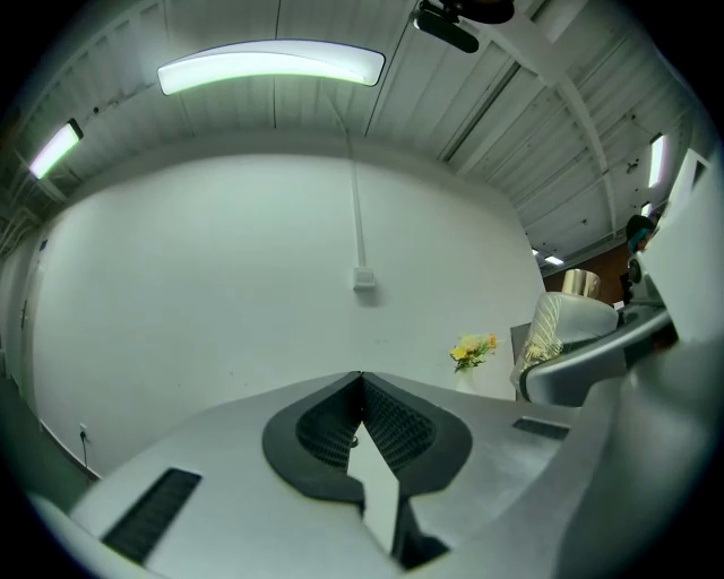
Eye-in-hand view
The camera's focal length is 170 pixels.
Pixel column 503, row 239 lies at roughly 1179 mm from the camera.
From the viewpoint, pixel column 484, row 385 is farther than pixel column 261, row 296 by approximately 135 mm.
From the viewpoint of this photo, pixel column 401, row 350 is 690 mm away.
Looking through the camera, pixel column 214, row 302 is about 559 mm away.
